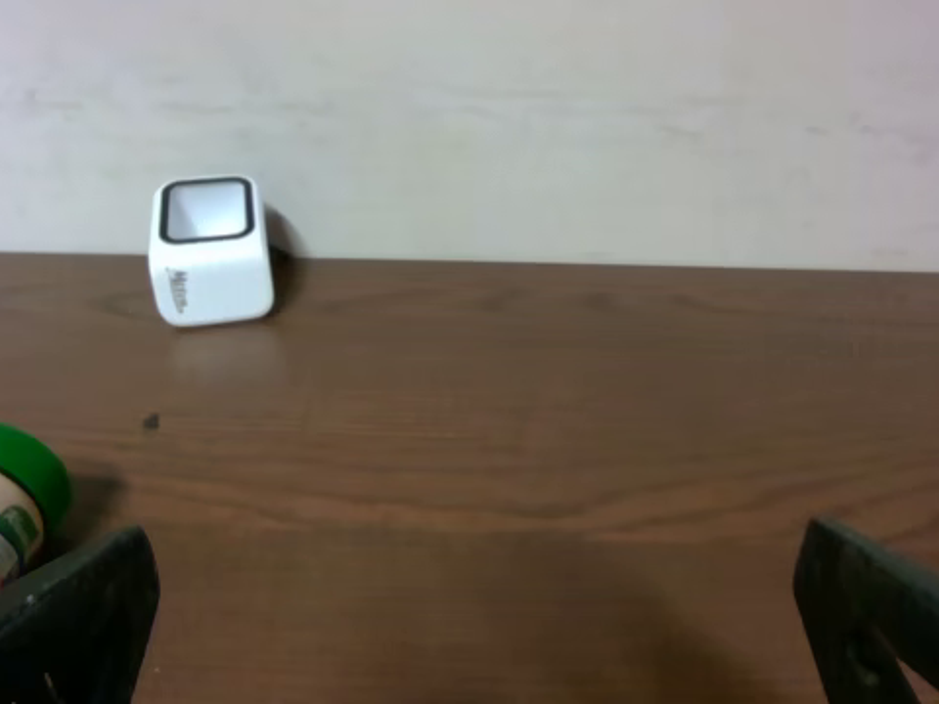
Output the position of the scanner minus the position of the fingertips, along camera axes x right, y forward, z up, in inches.

(-7.7, 15.0, 4.3)

